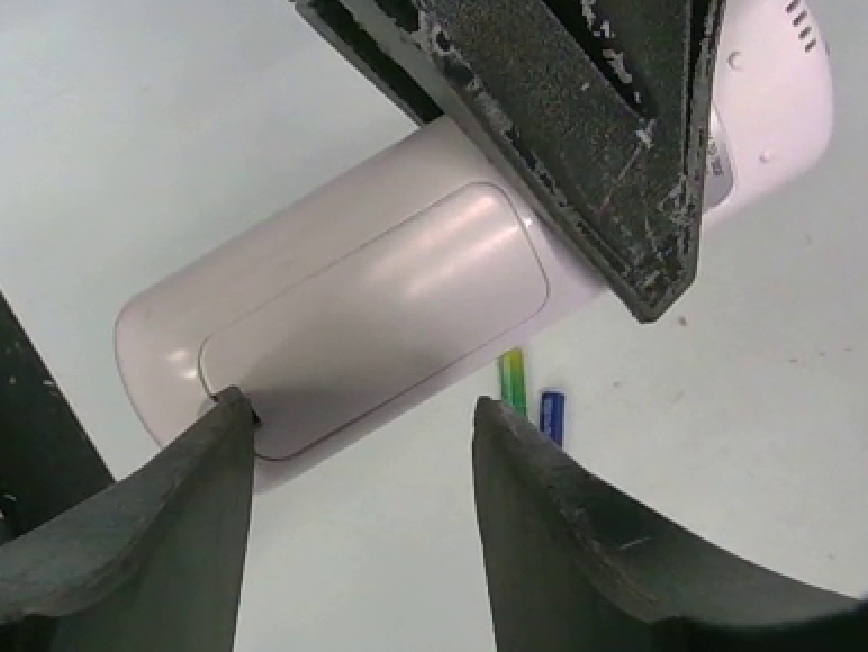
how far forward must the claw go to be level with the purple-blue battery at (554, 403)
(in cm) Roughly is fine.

approximately 13 cm

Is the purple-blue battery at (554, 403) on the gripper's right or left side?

right

